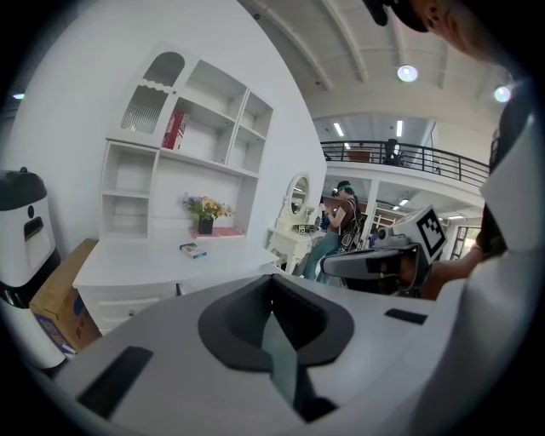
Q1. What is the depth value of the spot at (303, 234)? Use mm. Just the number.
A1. 1563

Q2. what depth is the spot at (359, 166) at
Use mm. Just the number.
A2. 3355

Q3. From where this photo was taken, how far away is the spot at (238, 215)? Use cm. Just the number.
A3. 115.9

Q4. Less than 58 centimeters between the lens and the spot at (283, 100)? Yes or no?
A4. no

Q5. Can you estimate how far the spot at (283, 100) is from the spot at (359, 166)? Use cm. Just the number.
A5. 333.6

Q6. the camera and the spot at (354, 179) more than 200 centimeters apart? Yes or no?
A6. yes

